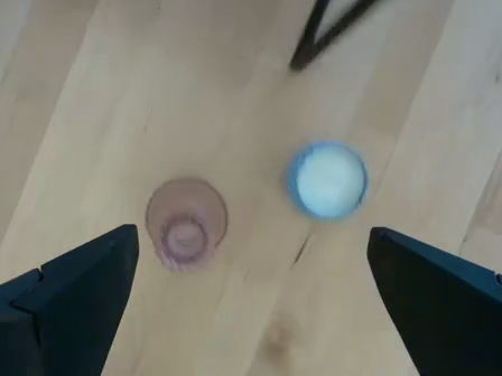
What about the round cream-white holder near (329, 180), within 0.31 metres of the jaw tips? Yes or no? Yes
